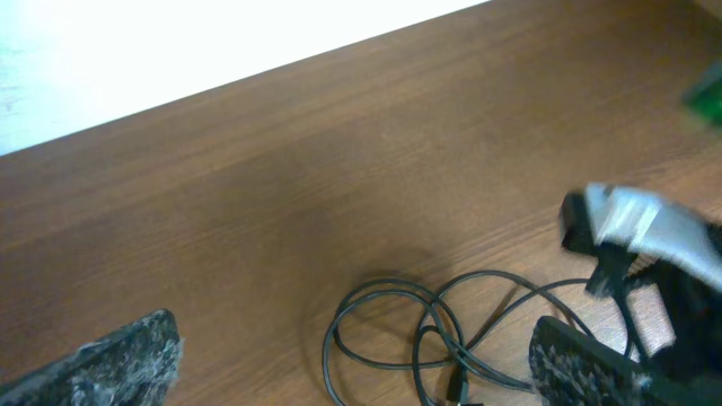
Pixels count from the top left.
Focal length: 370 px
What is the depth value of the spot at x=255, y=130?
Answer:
The depth is 52.8 cm.
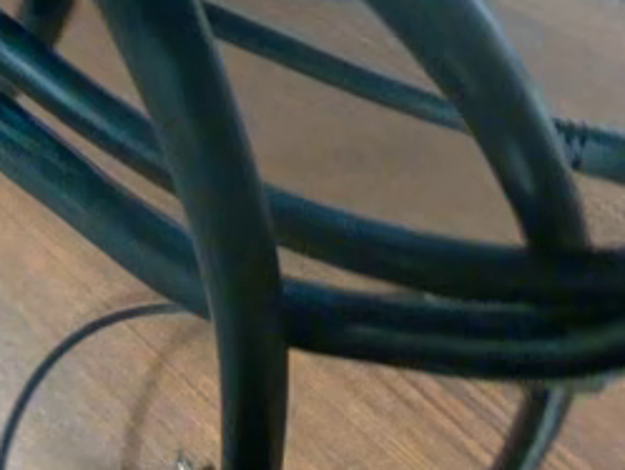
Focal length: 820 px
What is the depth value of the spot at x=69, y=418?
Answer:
The depth is 43.3 cm.
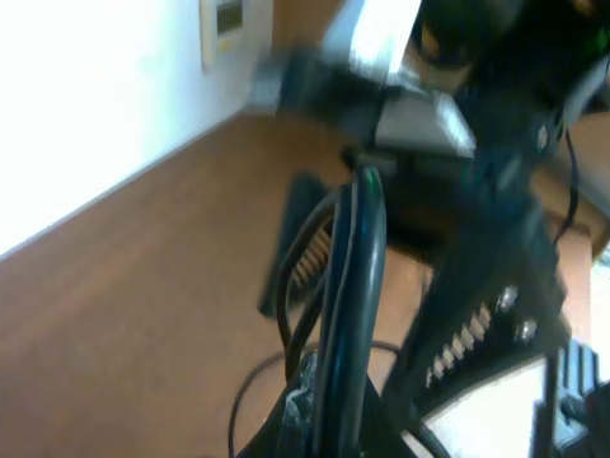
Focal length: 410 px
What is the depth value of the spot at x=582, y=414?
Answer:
The depth is 47.3 cm.
